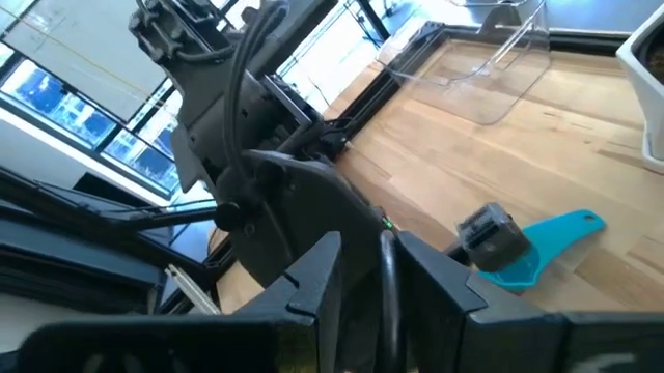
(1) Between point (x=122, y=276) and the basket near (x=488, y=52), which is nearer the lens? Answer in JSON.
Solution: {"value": "basket near (x=488, y=52)"}
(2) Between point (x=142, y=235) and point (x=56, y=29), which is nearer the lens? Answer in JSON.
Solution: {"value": "point (x=142, y=235)"}
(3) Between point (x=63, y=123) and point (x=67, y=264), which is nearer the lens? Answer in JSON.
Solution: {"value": "point (x=67, y=264)"}
